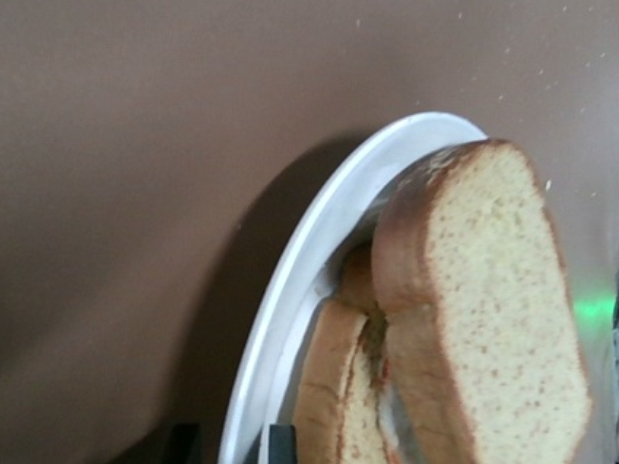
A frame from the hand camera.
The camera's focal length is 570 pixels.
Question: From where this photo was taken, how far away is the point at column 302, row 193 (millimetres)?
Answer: 192 millimetres

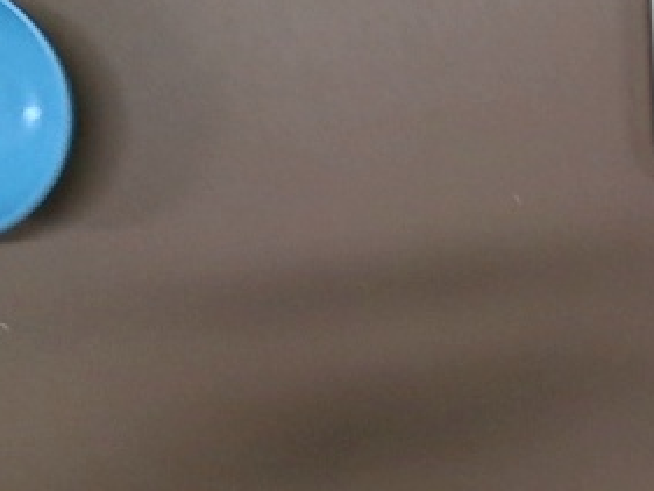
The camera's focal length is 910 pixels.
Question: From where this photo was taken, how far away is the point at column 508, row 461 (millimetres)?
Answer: 537 millimetres

